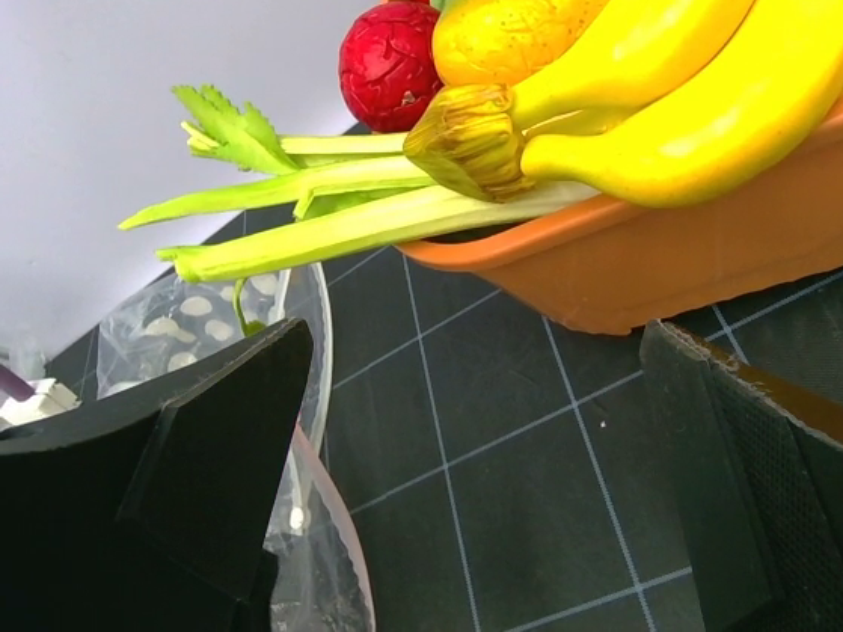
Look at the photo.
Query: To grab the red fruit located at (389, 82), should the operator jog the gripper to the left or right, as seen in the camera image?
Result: left
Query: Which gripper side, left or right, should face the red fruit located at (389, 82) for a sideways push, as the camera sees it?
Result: left
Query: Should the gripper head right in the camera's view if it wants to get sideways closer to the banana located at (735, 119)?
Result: yes
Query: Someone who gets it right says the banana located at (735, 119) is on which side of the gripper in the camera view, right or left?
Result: right
